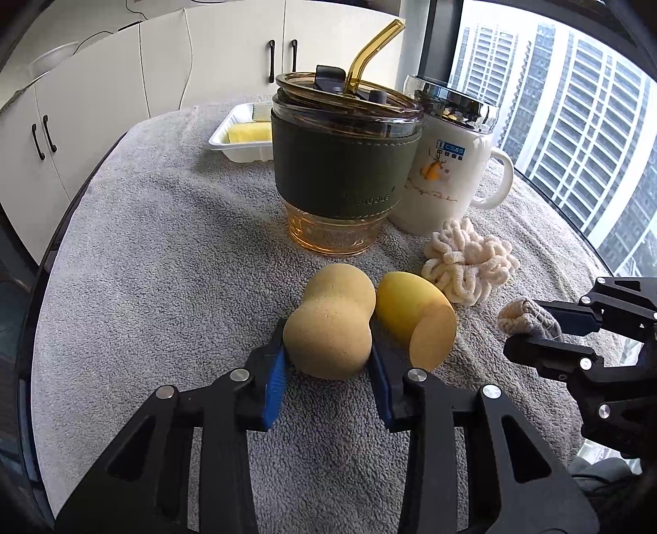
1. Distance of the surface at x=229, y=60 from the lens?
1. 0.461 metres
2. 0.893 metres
1
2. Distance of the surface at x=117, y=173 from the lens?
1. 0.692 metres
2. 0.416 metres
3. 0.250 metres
3
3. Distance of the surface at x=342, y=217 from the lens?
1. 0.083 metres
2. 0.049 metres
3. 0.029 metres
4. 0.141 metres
4
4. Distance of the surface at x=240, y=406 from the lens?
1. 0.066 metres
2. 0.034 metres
1
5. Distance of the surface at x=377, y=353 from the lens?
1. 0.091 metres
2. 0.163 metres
1
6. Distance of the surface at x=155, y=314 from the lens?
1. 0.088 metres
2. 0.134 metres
2
